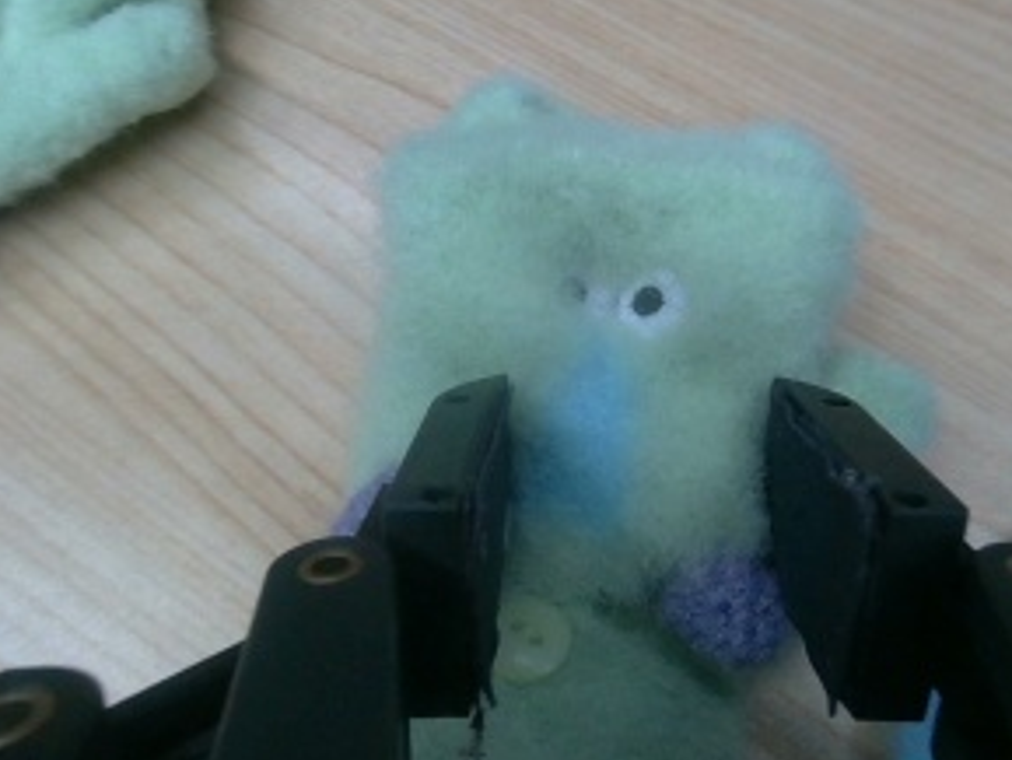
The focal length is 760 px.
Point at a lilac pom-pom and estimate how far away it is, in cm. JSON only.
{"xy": [719, 593], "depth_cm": 8.6}
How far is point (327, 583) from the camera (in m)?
0.062
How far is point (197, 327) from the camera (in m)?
0.126
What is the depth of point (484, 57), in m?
0.149
